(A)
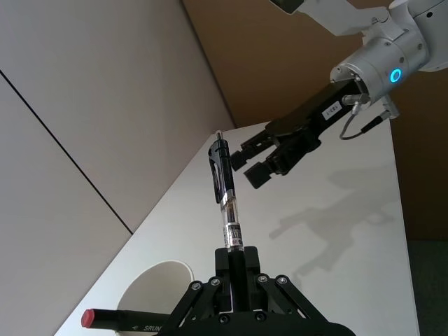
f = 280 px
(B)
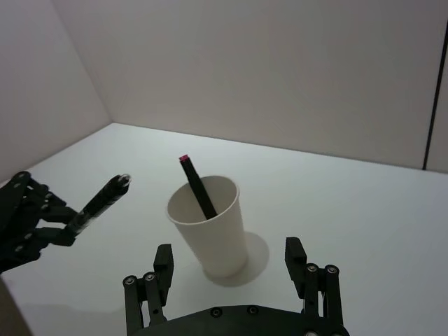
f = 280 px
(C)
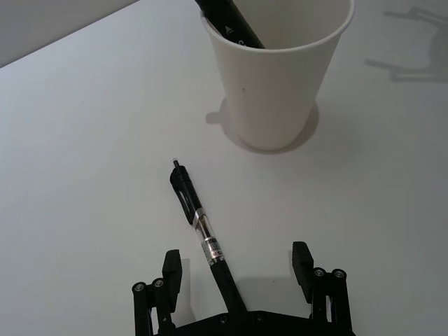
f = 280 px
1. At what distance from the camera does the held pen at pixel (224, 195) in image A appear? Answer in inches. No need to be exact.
7 inches
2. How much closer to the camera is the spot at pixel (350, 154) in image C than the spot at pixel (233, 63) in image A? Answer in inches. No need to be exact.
24 inches
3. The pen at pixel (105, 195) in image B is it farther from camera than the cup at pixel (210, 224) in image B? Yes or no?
No
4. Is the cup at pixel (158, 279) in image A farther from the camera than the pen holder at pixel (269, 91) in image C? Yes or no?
Yes
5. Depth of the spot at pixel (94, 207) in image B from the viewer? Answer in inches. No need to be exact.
7 inches
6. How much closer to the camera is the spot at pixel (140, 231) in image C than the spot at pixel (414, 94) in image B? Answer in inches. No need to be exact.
7 inches
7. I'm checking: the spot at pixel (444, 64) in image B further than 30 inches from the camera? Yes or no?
No
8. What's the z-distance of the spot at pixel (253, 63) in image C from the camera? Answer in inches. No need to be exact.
6 inches
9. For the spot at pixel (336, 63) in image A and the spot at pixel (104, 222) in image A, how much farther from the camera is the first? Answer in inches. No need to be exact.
7 inches
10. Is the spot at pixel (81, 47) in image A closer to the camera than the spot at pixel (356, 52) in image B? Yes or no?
No
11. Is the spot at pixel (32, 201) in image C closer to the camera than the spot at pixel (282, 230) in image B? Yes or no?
Yes
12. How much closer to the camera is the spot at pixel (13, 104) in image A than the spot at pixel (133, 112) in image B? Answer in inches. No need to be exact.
18 inches
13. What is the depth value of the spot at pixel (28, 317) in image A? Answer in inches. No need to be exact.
17 inches
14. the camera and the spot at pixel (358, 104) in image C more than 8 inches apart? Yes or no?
Yes
